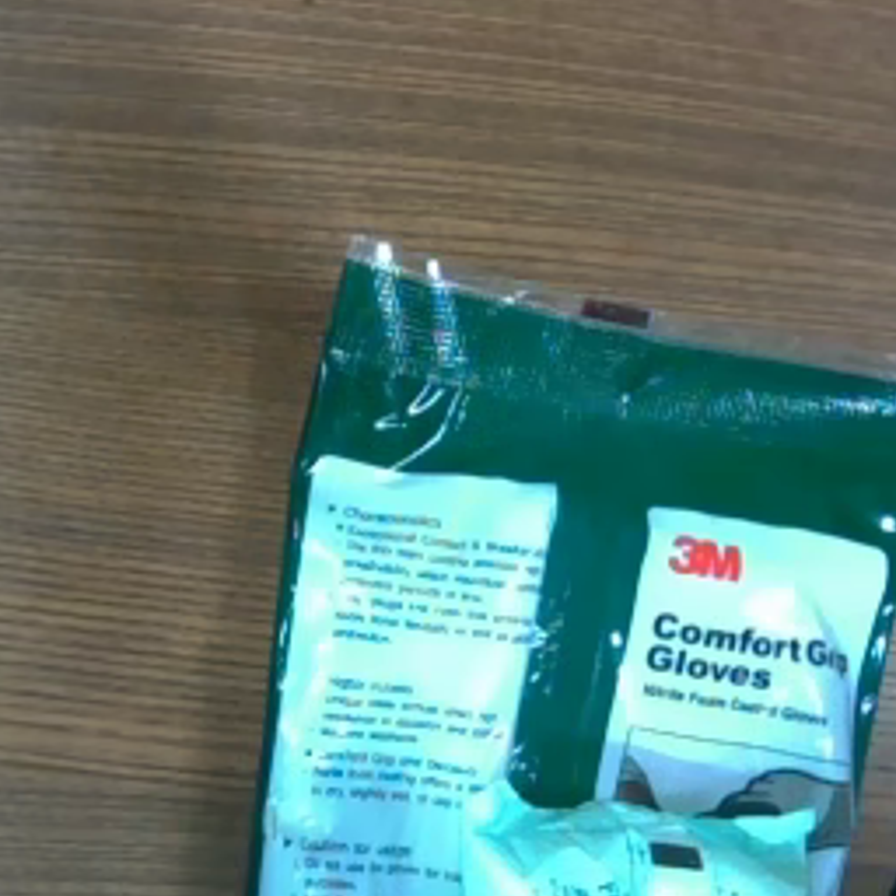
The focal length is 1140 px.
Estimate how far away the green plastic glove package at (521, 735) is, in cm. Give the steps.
Physical span ≈ 12.7 cm
Endpoints: (274, 687), (854, 800)
Apparent span = √((854 − 274)² + (800 − 687)²) = 591 px
Distance = focal length × physical span ÷ apparent span = 1140 × 12.7 ÷ 591 = 24.5 cm
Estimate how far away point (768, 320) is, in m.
0.26
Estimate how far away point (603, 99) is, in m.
0.26
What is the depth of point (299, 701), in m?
0.23
